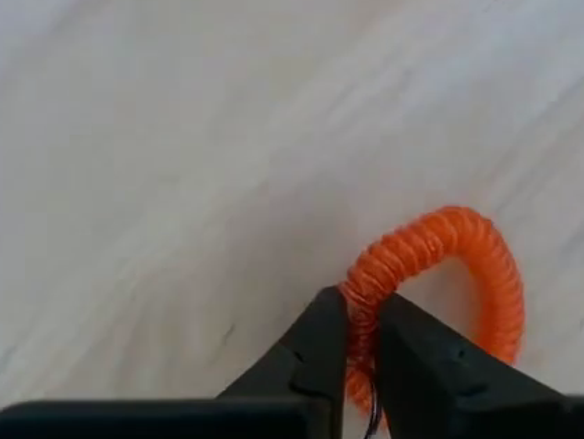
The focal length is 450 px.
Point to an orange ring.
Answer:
[452, 281]

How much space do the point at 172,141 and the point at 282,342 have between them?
0.069m

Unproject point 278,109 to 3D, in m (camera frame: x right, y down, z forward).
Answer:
(-0.004, -0.030, 0.123)

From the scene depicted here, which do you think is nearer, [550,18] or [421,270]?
[421,270]

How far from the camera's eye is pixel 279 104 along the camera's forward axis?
4.86 inches

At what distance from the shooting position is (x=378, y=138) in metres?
0.124

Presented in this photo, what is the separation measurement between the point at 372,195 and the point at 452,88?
0.128ft

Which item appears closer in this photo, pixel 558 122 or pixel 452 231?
pixel 452 231

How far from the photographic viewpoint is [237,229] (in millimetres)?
121

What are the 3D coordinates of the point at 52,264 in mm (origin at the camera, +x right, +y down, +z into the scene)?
(-62, 12, 119)

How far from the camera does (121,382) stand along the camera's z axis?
0.118 meters

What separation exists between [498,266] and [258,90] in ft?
0.251

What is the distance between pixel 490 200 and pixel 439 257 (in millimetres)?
33

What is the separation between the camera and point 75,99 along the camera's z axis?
0.398 feet

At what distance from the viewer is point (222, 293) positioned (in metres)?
0.120

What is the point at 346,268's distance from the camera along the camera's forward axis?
0.121m

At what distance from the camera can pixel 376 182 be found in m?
0.123
